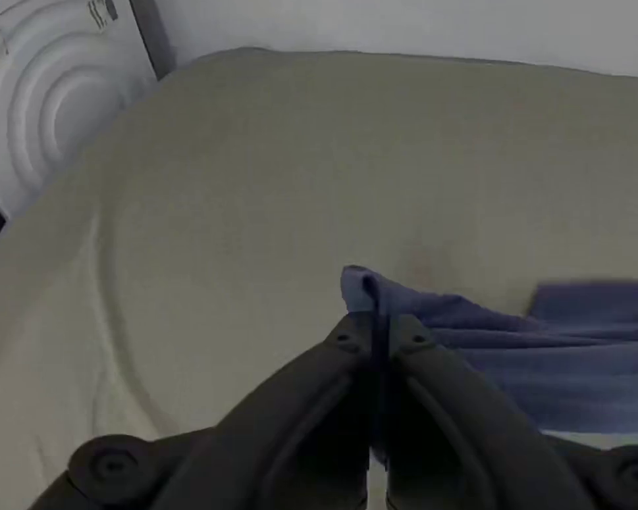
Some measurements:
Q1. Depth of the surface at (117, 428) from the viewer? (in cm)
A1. about 30.0 centimeters

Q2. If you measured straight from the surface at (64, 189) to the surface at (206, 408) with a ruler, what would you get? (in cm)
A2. about 48.3 centimeters

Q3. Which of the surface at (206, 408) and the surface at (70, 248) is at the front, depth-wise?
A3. the surface at (206, 408)

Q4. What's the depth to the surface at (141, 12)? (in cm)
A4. about 89.1 centimeters

